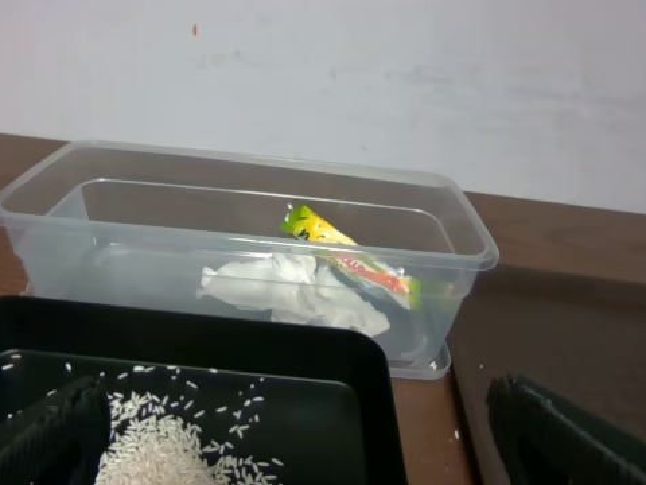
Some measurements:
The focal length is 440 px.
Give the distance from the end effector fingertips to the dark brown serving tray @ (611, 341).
15.0 in
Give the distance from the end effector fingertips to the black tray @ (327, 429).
7.6 in
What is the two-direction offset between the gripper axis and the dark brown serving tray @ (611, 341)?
right: 10.4 in and down: 6.4 in
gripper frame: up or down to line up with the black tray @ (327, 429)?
down
